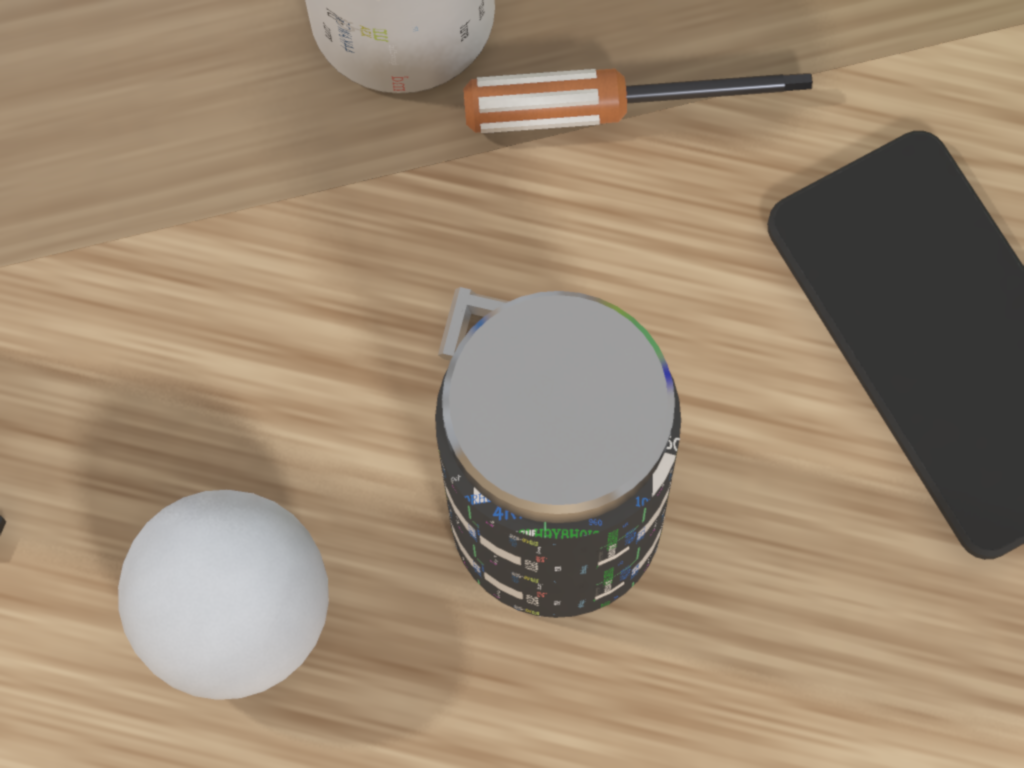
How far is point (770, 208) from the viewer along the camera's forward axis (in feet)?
2.79

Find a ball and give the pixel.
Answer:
(223,594)

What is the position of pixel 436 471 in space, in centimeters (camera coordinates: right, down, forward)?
(-2.5, 3.0, 82.4)

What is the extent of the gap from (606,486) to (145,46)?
0.953 feet

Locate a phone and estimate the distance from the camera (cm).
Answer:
(923, 322), 82.8 cm

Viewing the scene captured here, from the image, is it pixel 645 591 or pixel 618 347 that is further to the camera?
pixel 645 591

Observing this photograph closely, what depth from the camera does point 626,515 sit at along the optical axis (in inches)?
27.32

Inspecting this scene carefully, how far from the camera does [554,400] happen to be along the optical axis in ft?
2.24

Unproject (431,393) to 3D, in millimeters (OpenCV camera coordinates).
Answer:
(-27, 3, 832)

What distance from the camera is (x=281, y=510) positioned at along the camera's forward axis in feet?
2.54

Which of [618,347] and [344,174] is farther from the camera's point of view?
[344,174]

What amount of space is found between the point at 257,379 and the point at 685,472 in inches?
5.88

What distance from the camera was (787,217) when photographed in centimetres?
84.0

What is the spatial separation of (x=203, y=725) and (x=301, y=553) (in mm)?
78

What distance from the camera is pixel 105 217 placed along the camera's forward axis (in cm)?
85.2

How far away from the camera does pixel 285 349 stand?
83.8cm

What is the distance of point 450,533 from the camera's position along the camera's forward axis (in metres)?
0.82

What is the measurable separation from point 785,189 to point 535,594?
180 millimetres

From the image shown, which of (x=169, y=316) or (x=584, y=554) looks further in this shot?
(x=169, y=316)
